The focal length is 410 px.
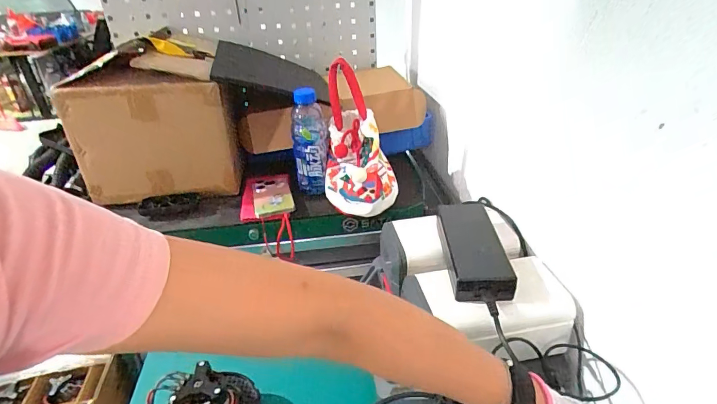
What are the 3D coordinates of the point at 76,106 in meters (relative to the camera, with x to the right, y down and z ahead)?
(-0.493, -0.166, 0.710)

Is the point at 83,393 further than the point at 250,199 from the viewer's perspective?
Yes

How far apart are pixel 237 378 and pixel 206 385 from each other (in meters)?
0.079

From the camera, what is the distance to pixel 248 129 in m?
0.863

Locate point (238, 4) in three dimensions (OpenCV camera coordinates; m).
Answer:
(-0.286, -0.468, 0.966)

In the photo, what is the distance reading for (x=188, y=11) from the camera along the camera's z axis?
3.132 ft

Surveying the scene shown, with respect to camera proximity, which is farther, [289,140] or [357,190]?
[289,140]

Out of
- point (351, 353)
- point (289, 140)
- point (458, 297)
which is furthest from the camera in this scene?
point (289, 140)

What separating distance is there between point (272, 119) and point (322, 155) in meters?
0.141

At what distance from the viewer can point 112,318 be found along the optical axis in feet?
0.695

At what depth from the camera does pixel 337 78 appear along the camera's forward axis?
0.757 metres

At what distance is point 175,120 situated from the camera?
0.755m

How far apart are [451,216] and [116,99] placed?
2.021 feet

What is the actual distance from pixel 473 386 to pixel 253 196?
1.937ft

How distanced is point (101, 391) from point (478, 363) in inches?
35.93

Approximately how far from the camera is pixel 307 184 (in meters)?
0.815

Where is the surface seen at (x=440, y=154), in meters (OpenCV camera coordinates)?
(0.202, -0.118, 1.006)

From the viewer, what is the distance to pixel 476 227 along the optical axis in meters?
0.624

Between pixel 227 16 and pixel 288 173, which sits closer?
pixel 288 173

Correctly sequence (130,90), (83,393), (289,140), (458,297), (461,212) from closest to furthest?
(458,297)
(461,212)
(130,90)
(289,140)
(83,393)

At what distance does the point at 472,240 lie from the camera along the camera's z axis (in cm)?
62.3

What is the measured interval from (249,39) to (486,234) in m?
0.769

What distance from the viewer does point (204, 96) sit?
0.731 meters
